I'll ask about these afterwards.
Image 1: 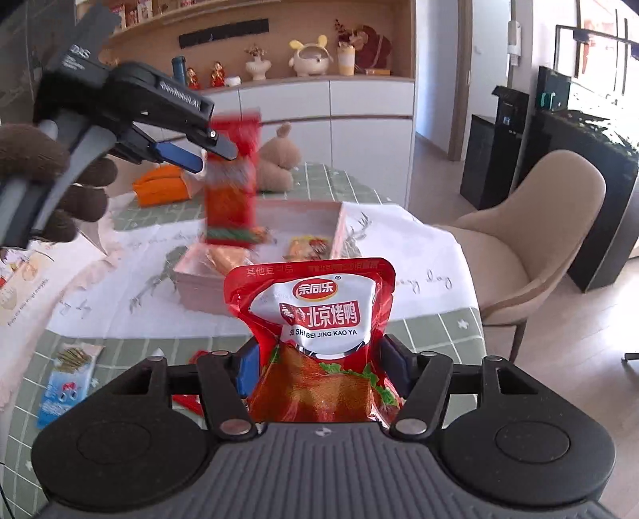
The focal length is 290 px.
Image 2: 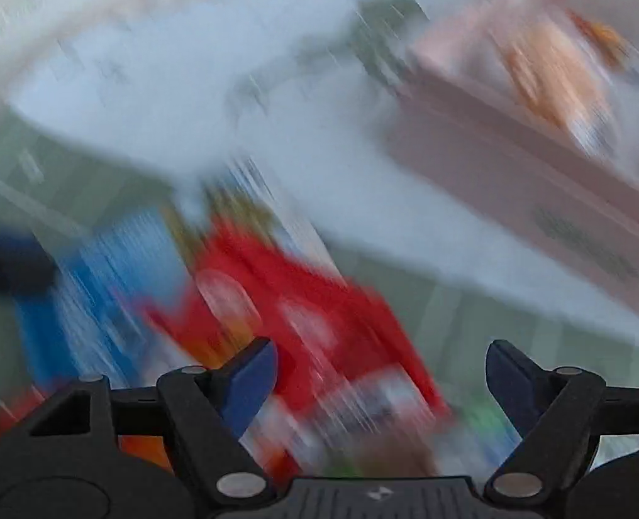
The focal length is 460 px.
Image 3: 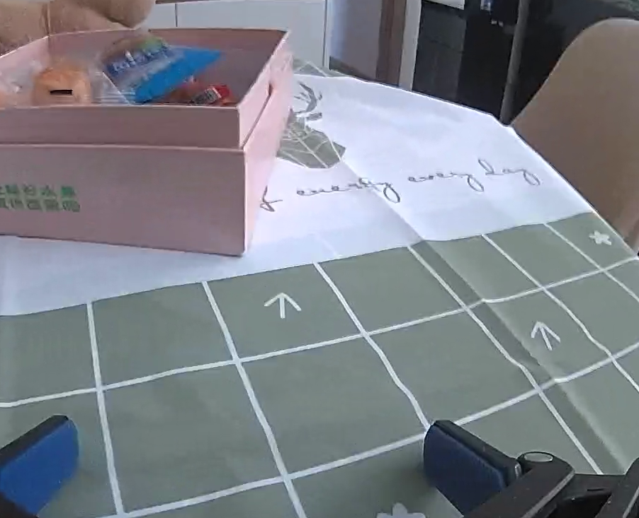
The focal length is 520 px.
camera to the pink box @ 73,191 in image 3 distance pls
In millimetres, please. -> 213mm
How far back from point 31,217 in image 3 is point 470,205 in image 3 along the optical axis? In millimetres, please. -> 69mm
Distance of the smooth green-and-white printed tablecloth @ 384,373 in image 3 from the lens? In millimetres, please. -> 179mm
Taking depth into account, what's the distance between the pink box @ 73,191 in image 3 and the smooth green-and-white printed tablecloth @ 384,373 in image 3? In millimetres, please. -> 151mm
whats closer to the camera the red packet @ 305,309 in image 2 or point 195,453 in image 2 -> point 195,453 in image 2
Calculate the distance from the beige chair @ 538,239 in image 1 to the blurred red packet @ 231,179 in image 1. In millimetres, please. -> 933mm
